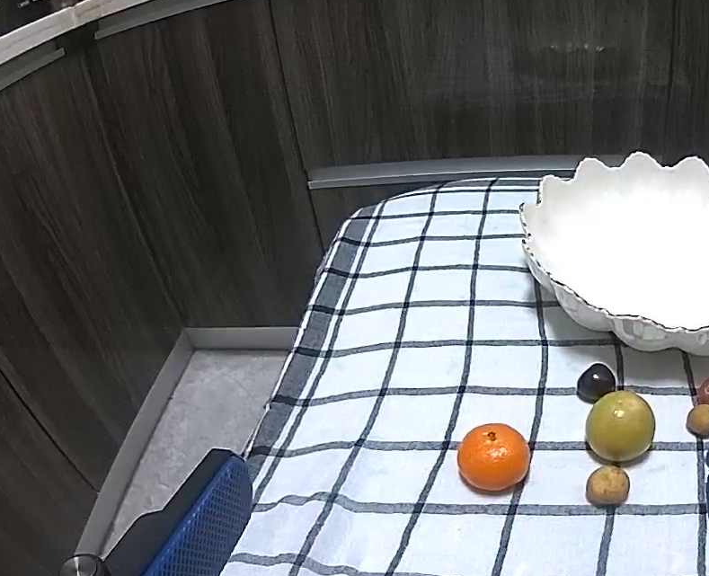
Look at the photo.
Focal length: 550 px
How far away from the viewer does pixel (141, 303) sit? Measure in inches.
Its depth is about 42.5in.
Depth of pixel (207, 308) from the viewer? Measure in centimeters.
Approximately 117.6cm.
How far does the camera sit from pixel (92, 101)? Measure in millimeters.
Roughly 897mm.
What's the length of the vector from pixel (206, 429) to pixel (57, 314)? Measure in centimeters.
Somewhere around 40.5cm.
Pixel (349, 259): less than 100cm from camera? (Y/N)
Y
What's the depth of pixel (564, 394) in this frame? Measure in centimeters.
Pixel (564, 394) sits about 39.2cm away.
